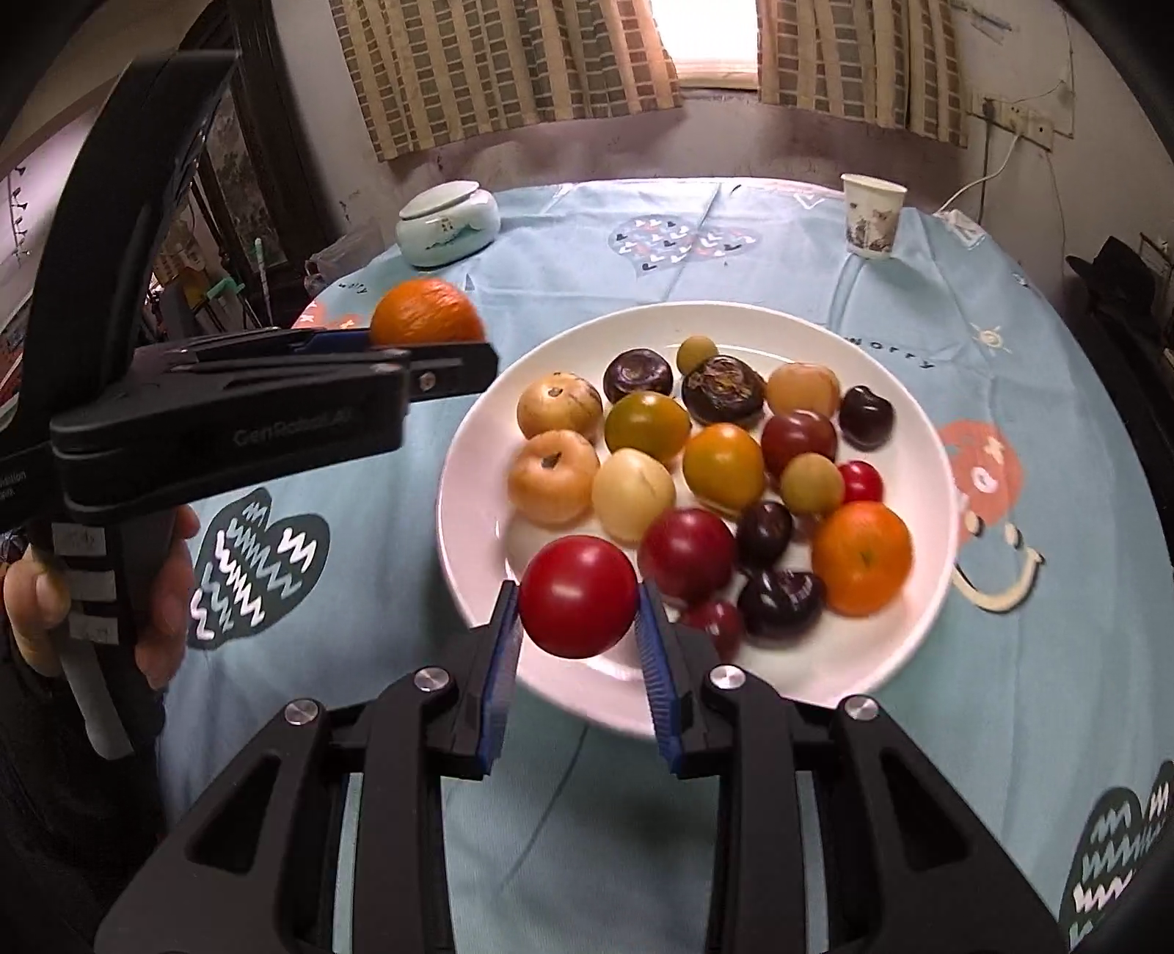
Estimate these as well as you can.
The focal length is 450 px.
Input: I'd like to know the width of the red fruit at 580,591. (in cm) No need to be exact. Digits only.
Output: 3
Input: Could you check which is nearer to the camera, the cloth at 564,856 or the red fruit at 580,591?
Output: red fruit
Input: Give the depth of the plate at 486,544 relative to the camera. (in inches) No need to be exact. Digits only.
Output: 8
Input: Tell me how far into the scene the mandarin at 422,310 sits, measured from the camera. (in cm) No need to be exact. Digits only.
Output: 14
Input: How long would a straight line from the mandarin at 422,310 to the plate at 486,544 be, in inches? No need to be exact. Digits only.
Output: 5
